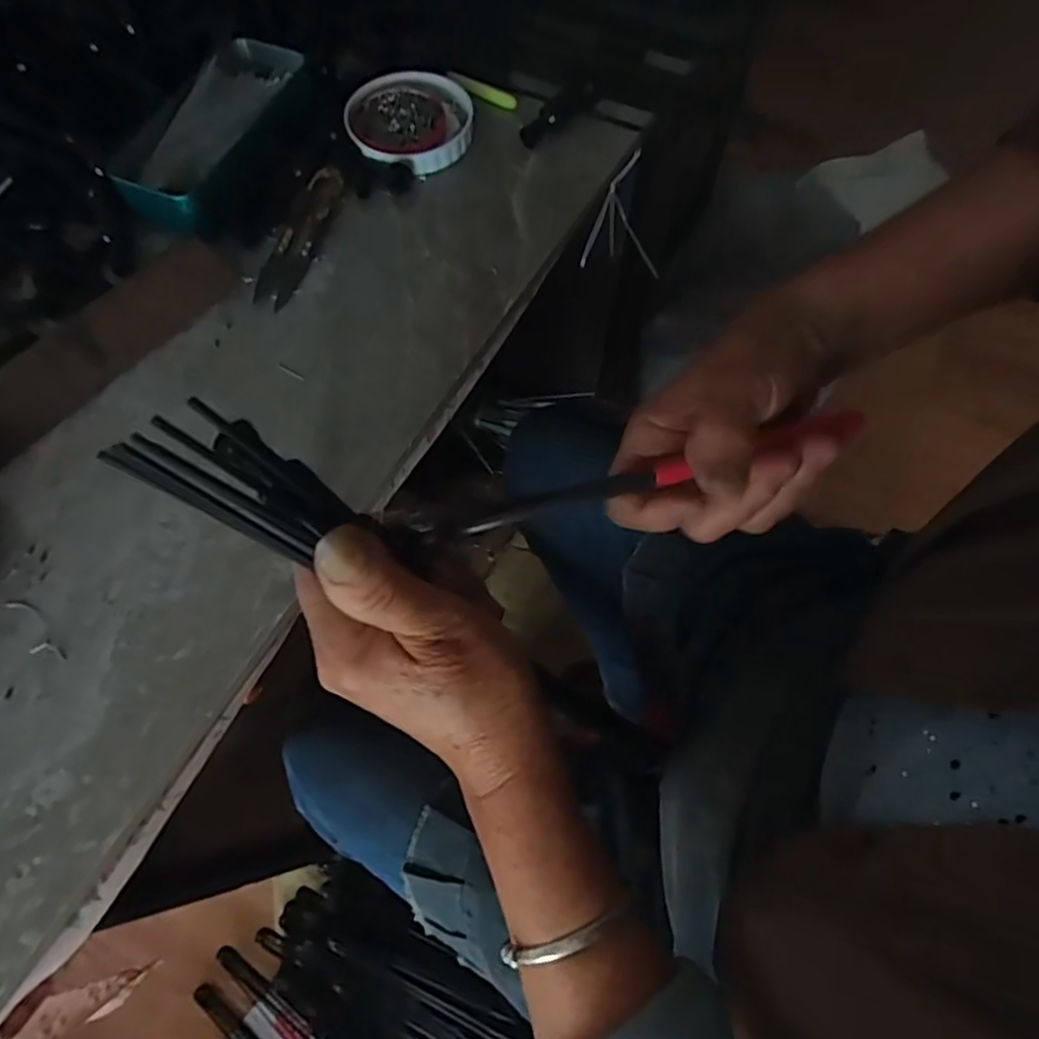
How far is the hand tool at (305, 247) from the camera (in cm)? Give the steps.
Opposite edges: (331, 165), (261, 304)
Physical span across the view ≈ 10.0 cm
Span in pixels = √((331 - 261)² + (304 - 165)²) = 156 px
Focal length ≈ 640 px
Depth = focal length × physical span / span in pixels = 640 × 10.0 / 156 = 41.0 cm
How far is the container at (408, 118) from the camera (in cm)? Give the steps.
Opposite edges: (344, 122), (474, 122)
Physical span across the view ≈ 9.2 cm
Span in pixels = 474 - 344 = 130 px
Depth = focal length × physical span / span in pixels = 640 × 9.2 / 130 = 45.3 cm
